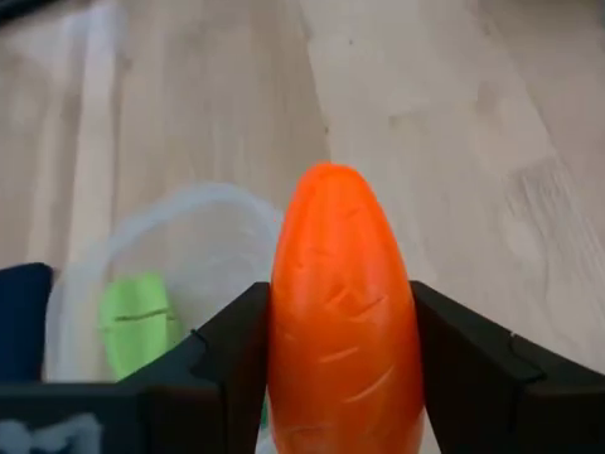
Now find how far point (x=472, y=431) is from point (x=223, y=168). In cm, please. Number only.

28.3

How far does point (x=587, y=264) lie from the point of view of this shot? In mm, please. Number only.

228

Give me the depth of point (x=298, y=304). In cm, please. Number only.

8.6

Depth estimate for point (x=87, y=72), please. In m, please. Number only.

0.420

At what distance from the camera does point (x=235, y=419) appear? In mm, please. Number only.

65

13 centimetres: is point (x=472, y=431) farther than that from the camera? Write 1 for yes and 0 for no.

0

